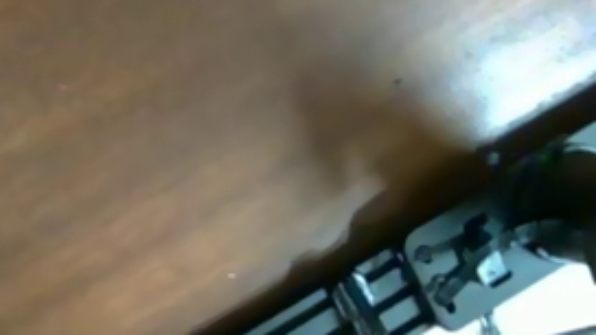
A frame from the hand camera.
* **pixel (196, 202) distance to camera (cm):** 40.4
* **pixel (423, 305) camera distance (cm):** 43.0
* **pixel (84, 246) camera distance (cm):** 38.6
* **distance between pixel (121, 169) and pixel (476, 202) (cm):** 20.4
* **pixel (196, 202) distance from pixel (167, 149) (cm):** 3.4
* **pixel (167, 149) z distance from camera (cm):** 39.7
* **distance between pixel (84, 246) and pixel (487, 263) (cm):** 22.9
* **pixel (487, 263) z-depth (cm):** 41.9
